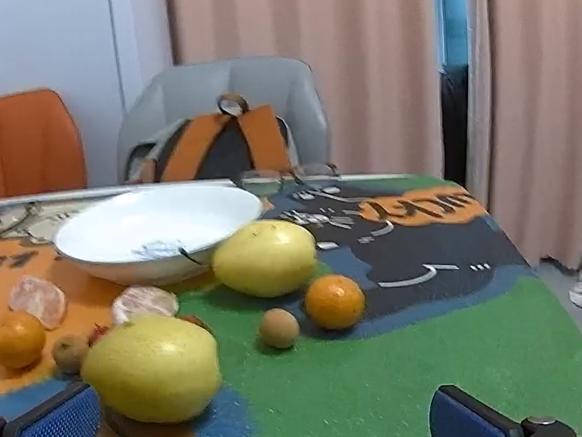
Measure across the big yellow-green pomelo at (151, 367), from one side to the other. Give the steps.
True size ≈ 5.8 cm
Opposite edges: (151, 315), (151, 422)
Apparent size = 422 − 315 = 107 px
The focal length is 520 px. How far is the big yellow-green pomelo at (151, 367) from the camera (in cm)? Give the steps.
Distance = focal length × true size / apparent size = 520 × 5.8 / 107 = 28.2 cm
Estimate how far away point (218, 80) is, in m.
1.117
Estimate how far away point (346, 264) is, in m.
0.454
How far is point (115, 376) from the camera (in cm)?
26.1
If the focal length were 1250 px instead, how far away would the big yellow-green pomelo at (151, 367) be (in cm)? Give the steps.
Distance = focal length × true size / apparent size = 1250 × 5.8 / 107 = 67.8 cm
